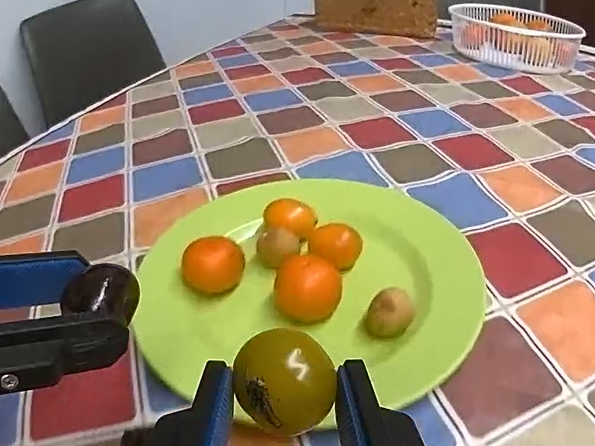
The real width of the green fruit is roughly 2.6 cm.
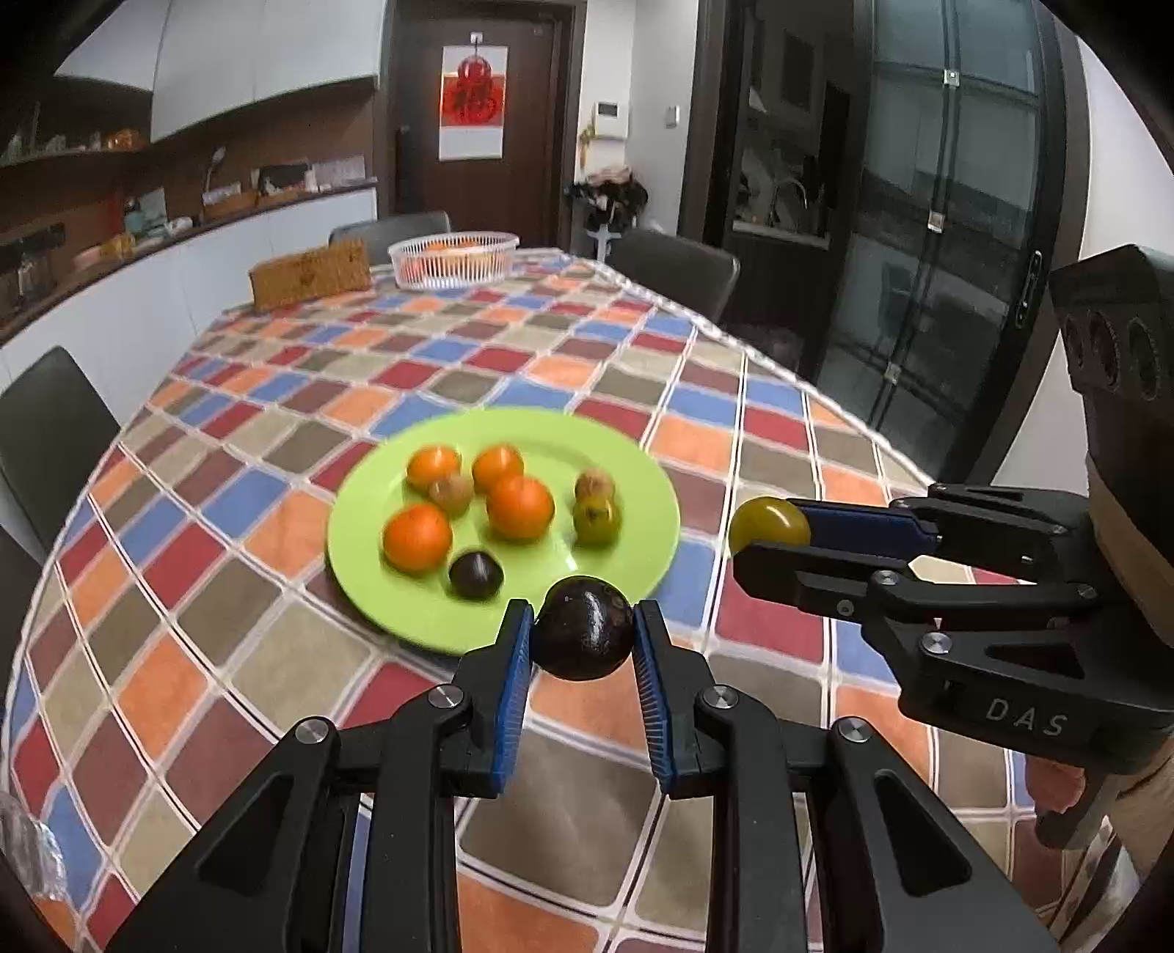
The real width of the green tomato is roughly 2.8 cm.
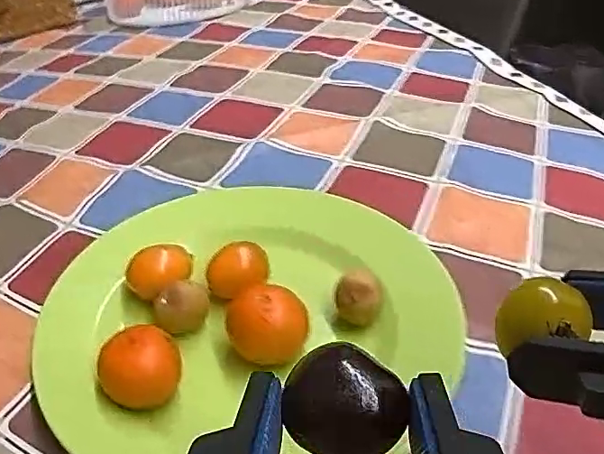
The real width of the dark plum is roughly 2.9 cm.
